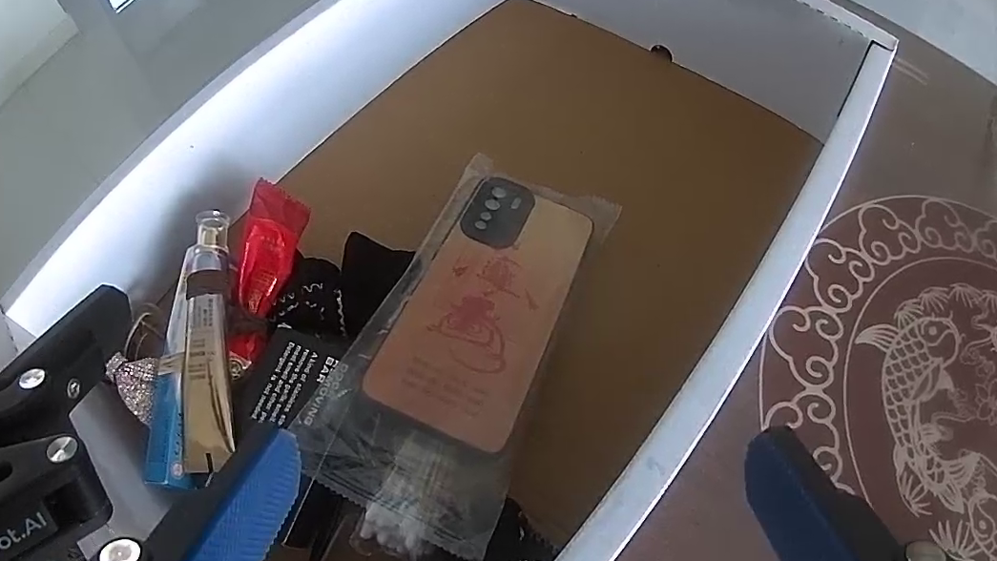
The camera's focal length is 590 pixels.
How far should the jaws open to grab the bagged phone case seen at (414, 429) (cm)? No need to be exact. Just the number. 9
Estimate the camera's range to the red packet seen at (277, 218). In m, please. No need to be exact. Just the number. 0.31
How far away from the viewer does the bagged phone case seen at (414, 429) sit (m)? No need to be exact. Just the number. 0.26
